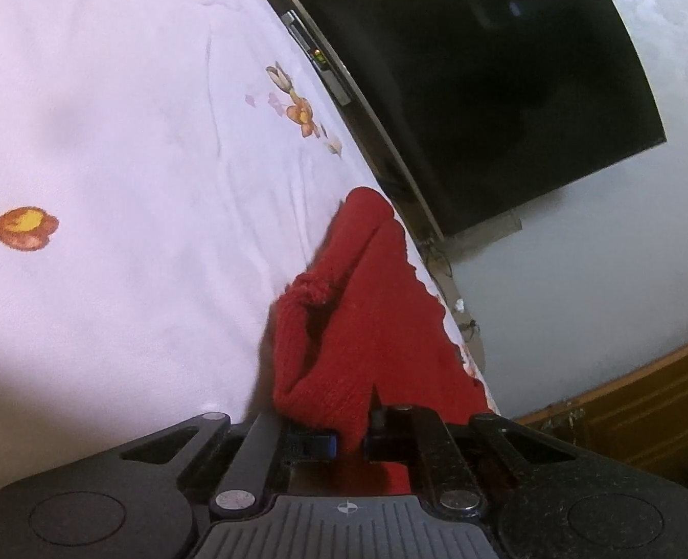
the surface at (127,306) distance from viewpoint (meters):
0.086
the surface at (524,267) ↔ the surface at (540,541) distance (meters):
1.275
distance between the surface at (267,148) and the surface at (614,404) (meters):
1.670
